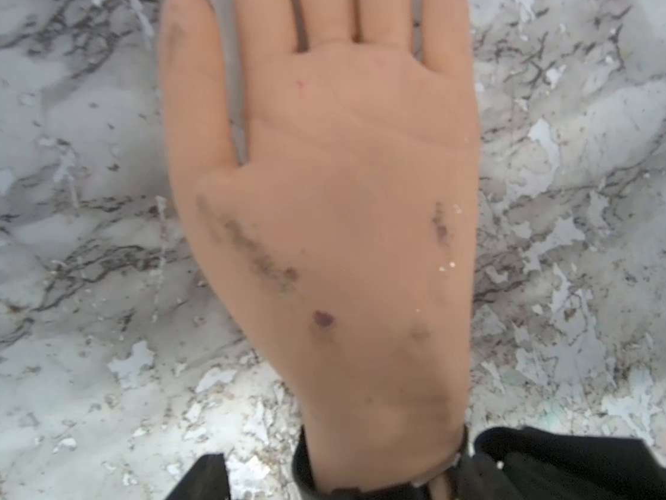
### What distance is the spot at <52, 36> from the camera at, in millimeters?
125

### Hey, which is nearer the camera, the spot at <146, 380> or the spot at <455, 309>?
spot at <455, 309>

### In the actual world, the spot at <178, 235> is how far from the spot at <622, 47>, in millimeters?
174

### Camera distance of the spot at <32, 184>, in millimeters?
129

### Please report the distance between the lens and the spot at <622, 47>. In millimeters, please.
148

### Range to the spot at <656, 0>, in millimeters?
148

